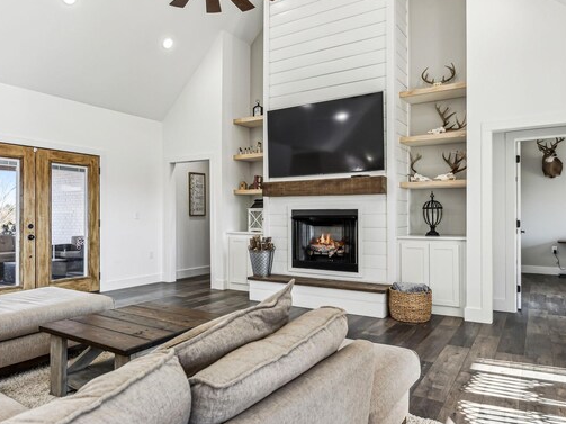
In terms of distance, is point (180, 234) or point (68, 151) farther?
point (180, 234)

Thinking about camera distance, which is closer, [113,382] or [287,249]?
[113,382]

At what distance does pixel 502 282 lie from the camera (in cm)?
488

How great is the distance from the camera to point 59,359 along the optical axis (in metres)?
2.59

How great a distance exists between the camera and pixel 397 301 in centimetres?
458

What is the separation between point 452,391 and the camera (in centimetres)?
280

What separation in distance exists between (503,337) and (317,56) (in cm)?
392

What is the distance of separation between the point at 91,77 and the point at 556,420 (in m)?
6.11

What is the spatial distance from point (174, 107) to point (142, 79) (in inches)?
33.0

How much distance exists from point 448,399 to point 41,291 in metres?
3.32

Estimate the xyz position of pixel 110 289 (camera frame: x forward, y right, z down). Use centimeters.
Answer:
(631, -261, 118)

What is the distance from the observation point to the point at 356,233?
17.1 feet

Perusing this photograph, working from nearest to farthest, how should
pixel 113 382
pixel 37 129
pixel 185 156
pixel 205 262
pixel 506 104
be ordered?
1. pixel 113 382
2. pixel 506 104
3. pixel 37 129
4. pixel 185 156
5. pixel 205 262

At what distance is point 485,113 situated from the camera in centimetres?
452

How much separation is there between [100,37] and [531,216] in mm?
7528

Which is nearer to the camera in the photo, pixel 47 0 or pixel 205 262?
pixel 47 0

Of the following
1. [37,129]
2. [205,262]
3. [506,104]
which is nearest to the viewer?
[506,104]

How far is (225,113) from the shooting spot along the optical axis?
21.2ft

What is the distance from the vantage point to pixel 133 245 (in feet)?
21.9

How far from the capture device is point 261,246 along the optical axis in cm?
567

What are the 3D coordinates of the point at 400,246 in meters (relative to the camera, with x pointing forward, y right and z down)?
(5.00, 1.38, 0.41)

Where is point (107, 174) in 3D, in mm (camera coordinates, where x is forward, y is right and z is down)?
(6277, -2660, -562)

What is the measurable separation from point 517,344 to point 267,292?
2910 mm
